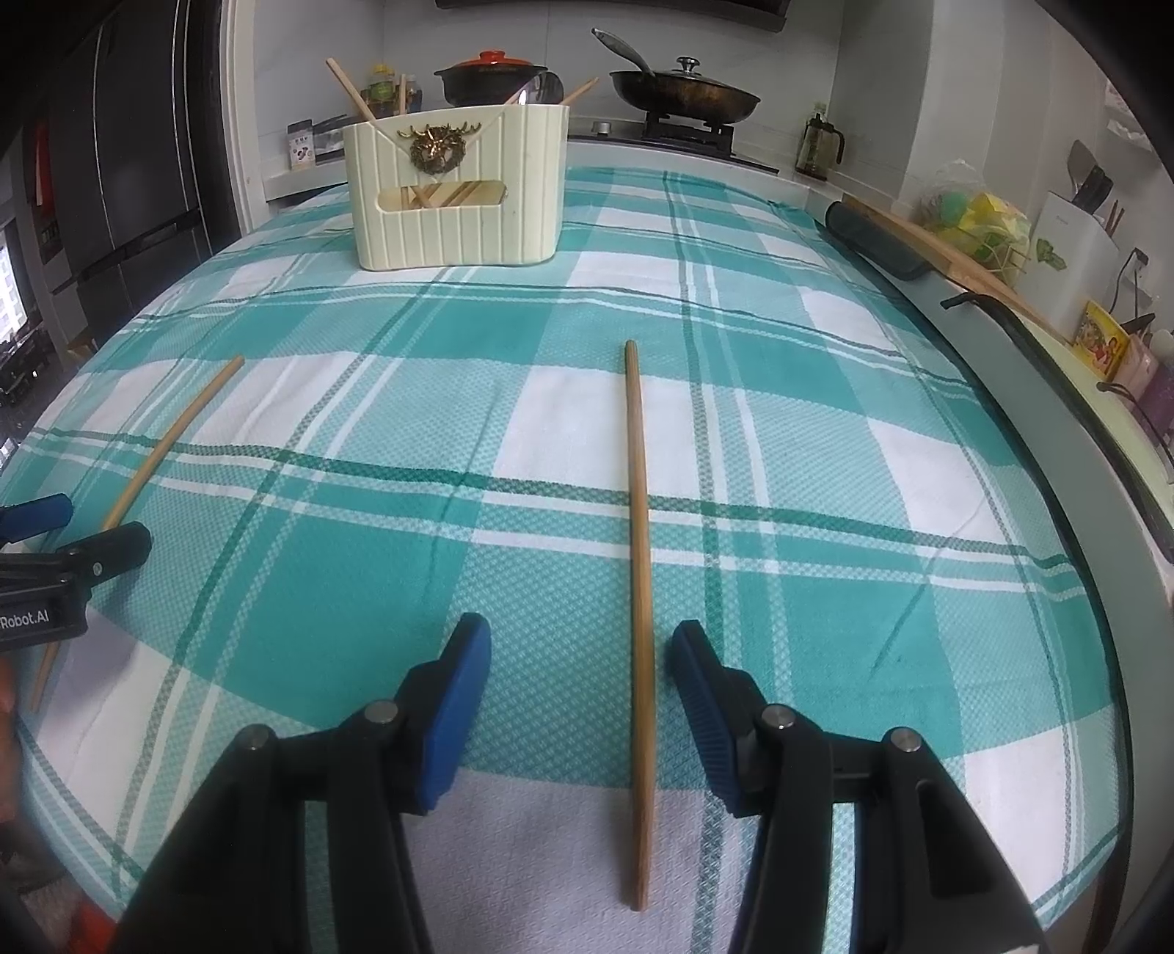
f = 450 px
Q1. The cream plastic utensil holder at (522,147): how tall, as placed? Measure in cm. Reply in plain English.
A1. The cream plastic utensil holder at (522,147) rises 10.8 centimeters from the table.

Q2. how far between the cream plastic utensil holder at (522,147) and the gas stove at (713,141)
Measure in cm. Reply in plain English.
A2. The estimated distance from the gas stove at (713,141) to the cream plastic utensil holder at (522,147) is 73.9 centimeters.

